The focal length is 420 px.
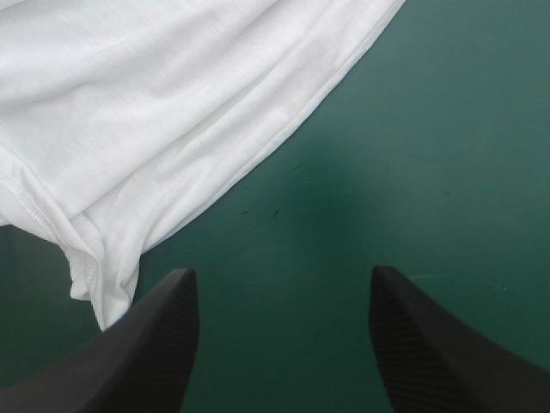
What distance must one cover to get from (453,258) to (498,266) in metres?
0.03

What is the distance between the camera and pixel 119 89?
259 millimetres

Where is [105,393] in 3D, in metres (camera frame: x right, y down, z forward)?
(-0.025, 0.031, 0.064)

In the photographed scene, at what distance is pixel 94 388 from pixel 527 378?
6.7 centimetres

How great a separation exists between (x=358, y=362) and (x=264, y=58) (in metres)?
0.20

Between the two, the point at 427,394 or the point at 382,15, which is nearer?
the point at 427,394

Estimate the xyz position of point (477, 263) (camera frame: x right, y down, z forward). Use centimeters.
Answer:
(12.2, 4.6, 25.7)

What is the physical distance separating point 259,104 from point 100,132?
0.10 meters

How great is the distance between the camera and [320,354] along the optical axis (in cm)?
27.1

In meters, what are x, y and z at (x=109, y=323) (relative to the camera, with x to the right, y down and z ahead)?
(-0.106, 0.088, 0.276)

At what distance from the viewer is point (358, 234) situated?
26.2 centimetres

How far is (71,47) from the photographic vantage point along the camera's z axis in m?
0.26

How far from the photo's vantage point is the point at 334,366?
0.889 feet

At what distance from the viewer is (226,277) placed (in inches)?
10.68

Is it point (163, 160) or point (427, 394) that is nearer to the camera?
point (427, 394)

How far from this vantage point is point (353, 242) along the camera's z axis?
0.862 feet

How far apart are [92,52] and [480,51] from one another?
0.23 m

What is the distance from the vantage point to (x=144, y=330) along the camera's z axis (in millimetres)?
86

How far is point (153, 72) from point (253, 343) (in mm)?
181

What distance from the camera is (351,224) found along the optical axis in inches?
10.31

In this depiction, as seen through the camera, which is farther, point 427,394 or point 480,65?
point 480,65
